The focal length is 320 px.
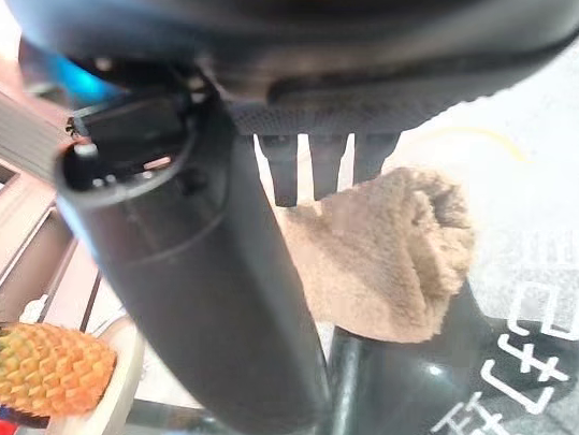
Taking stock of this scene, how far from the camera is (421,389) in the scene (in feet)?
0.528

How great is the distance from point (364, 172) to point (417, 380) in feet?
0.381

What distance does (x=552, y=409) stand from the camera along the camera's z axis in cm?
12.2

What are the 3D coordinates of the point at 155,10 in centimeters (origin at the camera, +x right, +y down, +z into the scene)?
(-1.7, -2.6, 4.2)

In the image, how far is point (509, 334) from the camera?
0.145m

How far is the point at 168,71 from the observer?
0.169ft

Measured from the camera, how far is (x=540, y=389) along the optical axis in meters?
0.127

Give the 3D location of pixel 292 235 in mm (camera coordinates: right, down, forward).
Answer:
(2, 8, 143)

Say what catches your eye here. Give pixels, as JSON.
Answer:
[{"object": "pineapple", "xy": [45, 367]}, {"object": "plate", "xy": [116, 386]}]

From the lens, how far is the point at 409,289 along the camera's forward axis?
129 millimetres

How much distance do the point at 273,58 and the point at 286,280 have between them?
4.9cm

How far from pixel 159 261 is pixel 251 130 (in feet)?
0.110

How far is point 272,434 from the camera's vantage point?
9.5 cm

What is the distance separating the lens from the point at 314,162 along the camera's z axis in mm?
113

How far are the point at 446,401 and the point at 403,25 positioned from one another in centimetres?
16.5

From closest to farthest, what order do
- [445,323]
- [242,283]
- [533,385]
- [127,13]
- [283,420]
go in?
[127,13]
[242,283]
[283,420]
[533,385]
[445,323]

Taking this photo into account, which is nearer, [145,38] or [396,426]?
[145,38]

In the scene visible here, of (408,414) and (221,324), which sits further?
(408,414)
